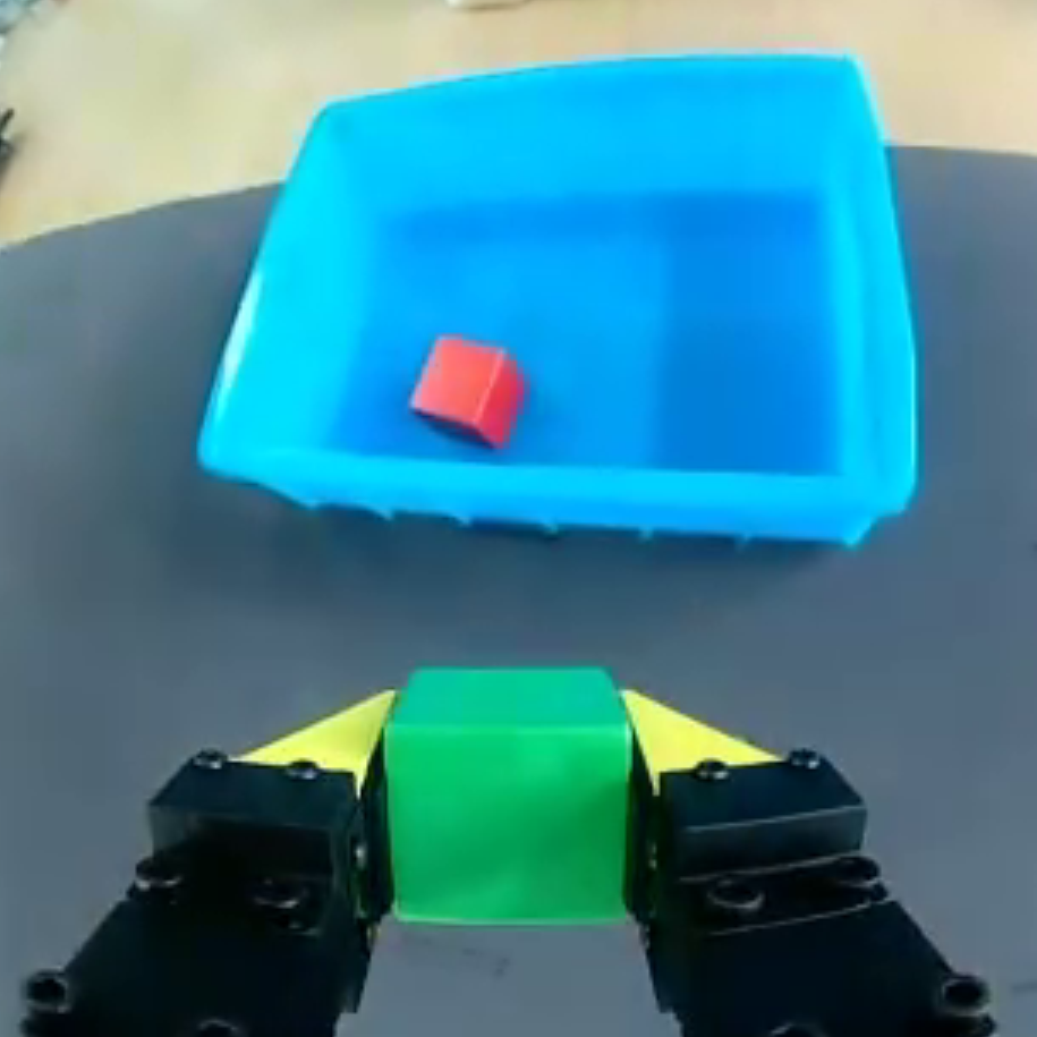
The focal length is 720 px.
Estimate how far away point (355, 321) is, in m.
0.314
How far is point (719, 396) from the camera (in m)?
0.261
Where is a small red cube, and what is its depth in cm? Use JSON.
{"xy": [467, 389], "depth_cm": 25.8}
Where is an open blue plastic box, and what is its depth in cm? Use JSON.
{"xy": [542, 487], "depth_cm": 19.5}
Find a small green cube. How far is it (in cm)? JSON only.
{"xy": [508, 800], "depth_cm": 8.9}
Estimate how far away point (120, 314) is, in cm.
38.5
